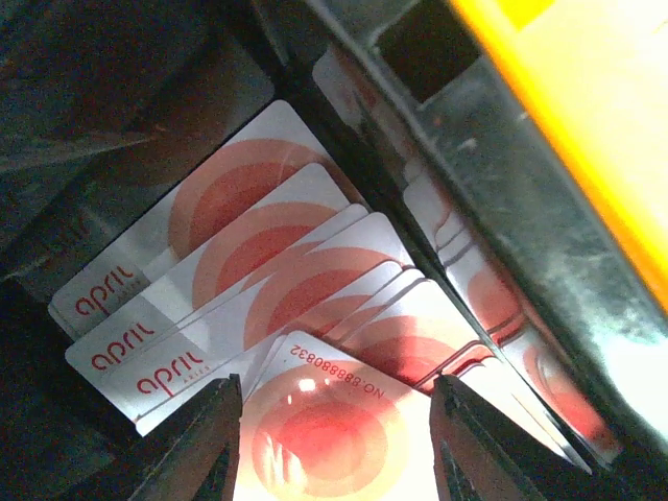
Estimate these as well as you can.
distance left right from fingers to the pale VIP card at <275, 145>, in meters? The side offset from the fingertips to the pale VIP card at <275, 145> works out to 0.015m to the left.
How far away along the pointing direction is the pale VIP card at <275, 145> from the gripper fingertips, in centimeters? The remaining forward travel before the fingers are even with the pale VIP card at <275, 145> is 3.1cm.
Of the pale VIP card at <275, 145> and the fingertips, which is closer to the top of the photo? The pale VIP card at <275, 145> is nearer the top of the photo than the fingertips.
